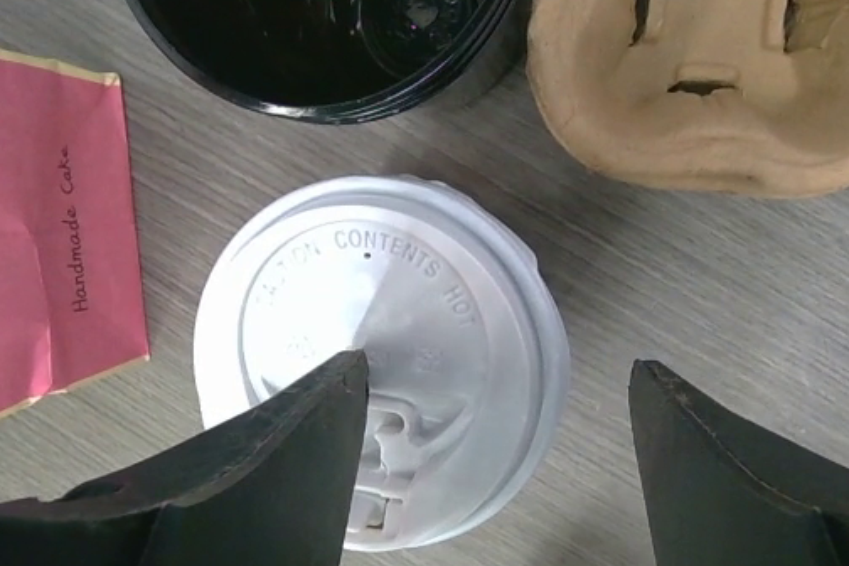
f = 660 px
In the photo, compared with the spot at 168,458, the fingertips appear higher.
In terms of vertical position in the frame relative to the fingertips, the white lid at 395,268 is further up.
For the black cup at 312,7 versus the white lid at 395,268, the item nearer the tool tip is the white lid.
